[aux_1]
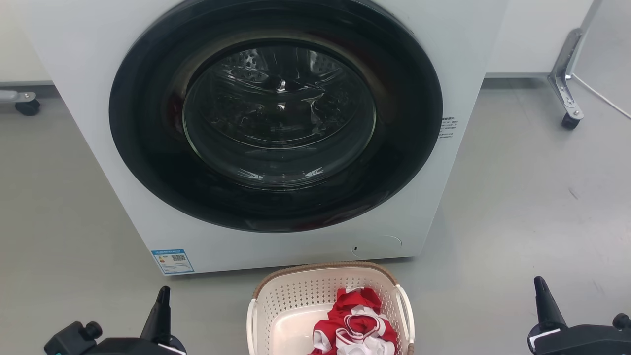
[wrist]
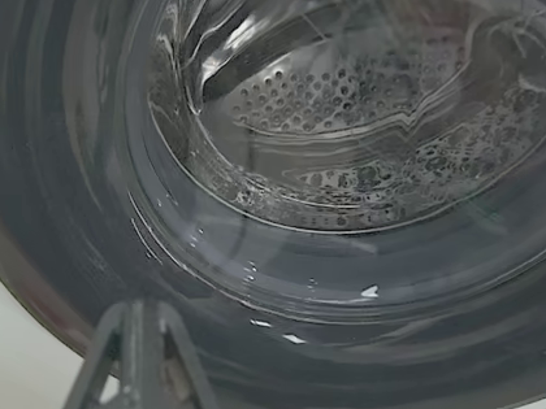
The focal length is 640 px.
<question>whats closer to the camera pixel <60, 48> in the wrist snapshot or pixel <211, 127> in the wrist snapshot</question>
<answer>pixel <60, 48> in the wrist snapshot</answer>
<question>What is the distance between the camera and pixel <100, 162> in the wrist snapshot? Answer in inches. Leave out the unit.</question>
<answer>15.6</answer>
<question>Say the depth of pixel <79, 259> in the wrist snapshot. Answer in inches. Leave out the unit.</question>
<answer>16.4</answer>
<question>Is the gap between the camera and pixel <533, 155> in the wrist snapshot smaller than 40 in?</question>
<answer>Yes.</answer>
